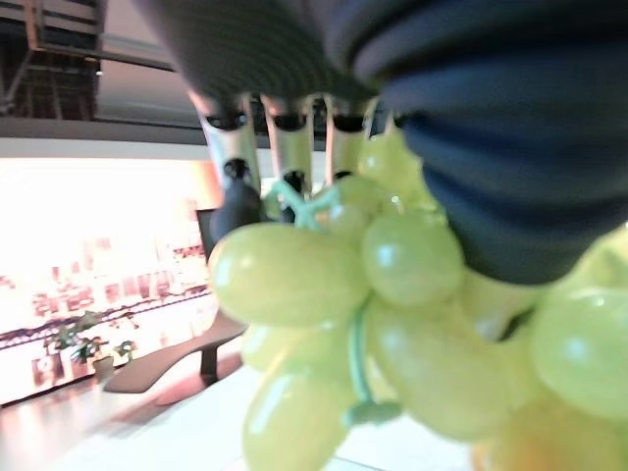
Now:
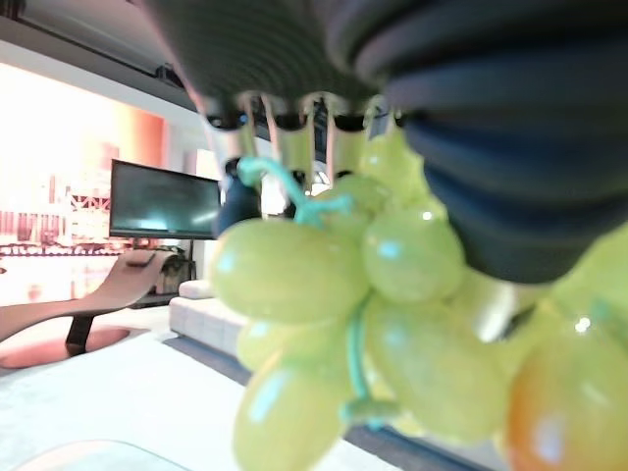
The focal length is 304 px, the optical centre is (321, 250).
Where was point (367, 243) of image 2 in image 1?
moved
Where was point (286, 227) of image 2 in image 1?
moved
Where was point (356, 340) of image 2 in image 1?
moved
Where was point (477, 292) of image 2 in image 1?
moved
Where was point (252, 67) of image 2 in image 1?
on the gripper
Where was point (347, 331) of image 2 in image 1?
moved
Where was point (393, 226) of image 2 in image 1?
moved
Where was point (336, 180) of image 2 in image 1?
on the gripper
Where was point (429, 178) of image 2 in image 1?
on the gripper
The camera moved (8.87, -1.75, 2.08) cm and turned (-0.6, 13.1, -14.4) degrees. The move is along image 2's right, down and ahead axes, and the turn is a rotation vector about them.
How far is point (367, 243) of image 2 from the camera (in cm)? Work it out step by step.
Same point in image 1: it moved, so can't triangulate
Depth ≈ 6.1 cm
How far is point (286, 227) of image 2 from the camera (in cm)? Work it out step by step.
Same point in image 1: it moved, so can't triangulate
Depth ≈ 6.6 cm
